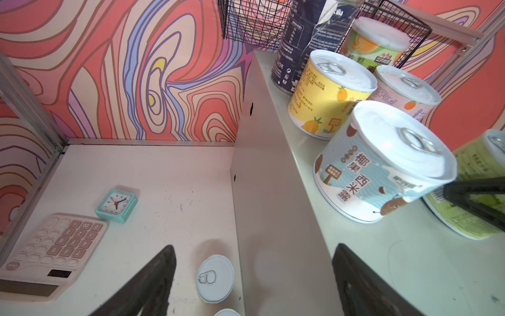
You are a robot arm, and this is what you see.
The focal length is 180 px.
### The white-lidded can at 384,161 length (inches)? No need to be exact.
4 inches.

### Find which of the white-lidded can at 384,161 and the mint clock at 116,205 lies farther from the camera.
The mint clock is farther.

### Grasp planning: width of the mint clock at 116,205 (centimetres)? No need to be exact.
Roughly 7 centimetres.

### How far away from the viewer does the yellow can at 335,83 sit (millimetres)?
That's 164 millimetres.

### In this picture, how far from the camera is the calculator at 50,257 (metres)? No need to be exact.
The calculator at 50,257 sits about 0.33 metres away.

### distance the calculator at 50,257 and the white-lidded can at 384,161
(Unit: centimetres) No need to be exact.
I get 55 centimetres.

